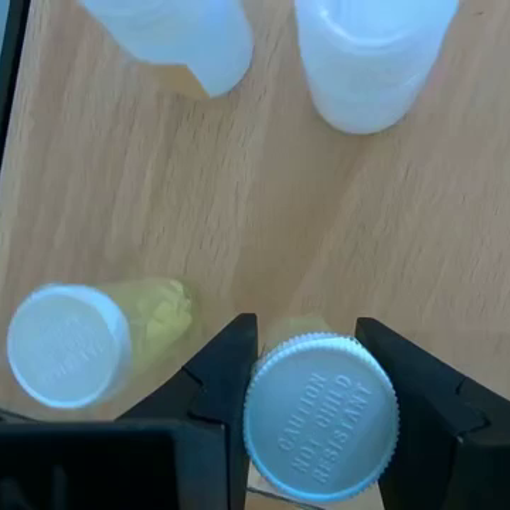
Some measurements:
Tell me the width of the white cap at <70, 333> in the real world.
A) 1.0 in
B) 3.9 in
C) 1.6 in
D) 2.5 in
A) 1.0 in
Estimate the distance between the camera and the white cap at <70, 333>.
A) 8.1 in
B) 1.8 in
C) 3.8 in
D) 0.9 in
C) 3.8 in
